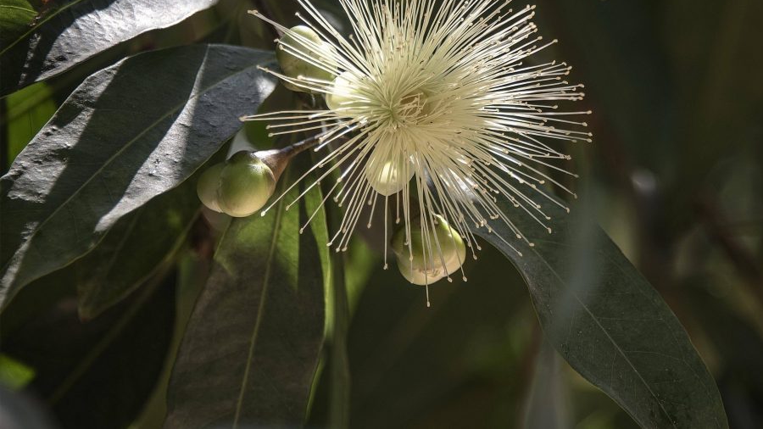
Operator: If I'm looking through this camera, how far away is the leaf seen at (256, 325)?
(A) 13.9 cm
(B) 29.7 cm
(C) 134.9 cm
(D) 63.3 cm
Robot: (B) 29.7 cm
